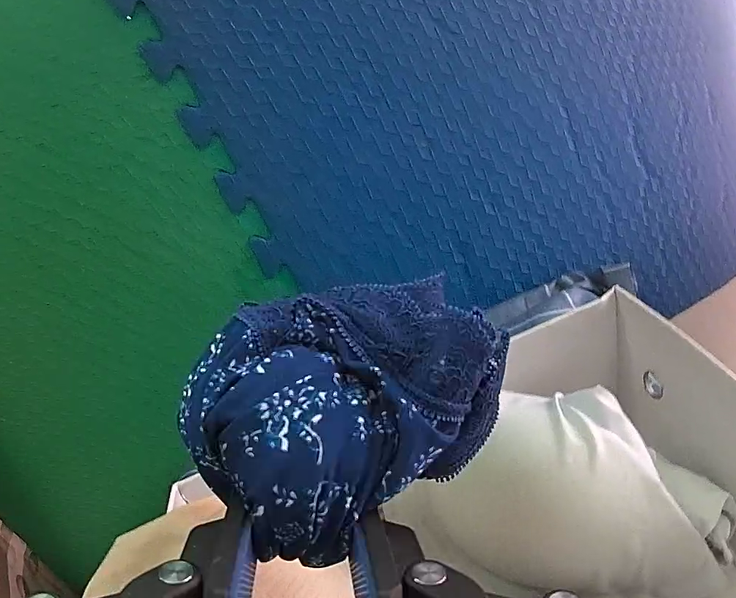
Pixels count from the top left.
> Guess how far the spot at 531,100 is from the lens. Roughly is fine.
43 cm
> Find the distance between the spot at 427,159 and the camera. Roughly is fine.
44 cm
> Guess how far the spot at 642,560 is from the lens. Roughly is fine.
14 cm
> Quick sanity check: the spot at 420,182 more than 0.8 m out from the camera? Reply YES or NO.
NO
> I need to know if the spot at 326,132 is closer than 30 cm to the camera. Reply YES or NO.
NO
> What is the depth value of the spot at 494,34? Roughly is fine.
40 cm
